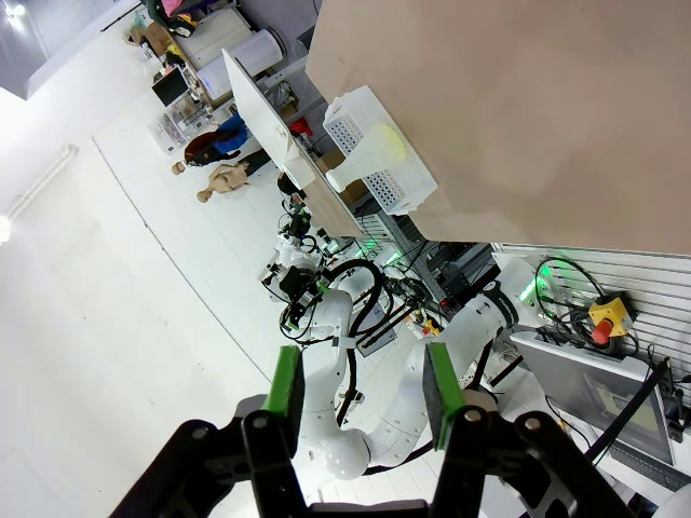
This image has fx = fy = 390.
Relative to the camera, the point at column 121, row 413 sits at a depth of 4.54 m.
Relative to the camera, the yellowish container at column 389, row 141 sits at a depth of 0.78 m.
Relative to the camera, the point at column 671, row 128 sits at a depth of 0.26 m.
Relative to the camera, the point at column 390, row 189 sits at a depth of 0.97 m.
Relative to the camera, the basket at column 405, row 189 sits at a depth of 0.78 m.
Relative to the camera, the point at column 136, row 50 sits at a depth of 3.75 m.
